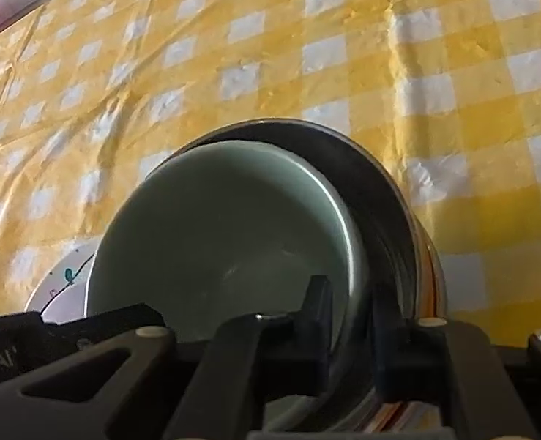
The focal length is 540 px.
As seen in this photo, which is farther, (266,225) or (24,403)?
(266,225)

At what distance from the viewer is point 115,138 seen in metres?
0.423

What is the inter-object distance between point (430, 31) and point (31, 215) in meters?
0.346

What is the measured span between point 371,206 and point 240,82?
0.247m

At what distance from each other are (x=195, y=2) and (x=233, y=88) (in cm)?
13.6

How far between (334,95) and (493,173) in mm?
116

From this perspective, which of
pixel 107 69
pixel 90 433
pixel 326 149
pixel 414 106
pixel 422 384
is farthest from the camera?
pixel 107 69

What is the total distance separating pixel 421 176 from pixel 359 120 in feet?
0.193

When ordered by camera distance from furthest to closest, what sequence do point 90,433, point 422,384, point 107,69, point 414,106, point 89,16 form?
point 89,16 → point 107,69 → point 414,106 → point 422,384 → point 90,433

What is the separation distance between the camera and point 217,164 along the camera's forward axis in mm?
172

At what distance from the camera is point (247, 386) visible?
7.7 centimetres

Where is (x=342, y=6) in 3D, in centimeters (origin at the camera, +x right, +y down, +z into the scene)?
(4.8, -15.0, 36.5)

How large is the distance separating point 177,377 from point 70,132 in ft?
1.370

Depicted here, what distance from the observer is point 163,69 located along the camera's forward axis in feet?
1.423

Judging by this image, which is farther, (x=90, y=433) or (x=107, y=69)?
(x=107, y=69)

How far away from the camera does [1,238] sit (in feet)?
1.456

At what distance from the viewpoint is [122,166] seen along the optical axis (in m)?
0.402

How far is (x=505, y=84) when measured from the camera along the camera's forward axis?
275 mm

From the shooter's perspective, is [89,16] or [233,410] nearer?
[233,410]

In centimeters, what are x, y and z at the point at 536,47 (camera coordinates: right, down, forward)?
(14.9, -9.7, 27.3)

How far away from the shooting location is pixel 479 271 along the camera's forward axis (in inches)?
9.42

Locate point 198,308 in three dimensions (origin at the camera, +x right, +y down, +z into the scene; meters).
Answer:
(-0.026, 0.031, 0.190)

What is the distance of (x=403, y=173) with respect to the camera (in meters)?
0.280
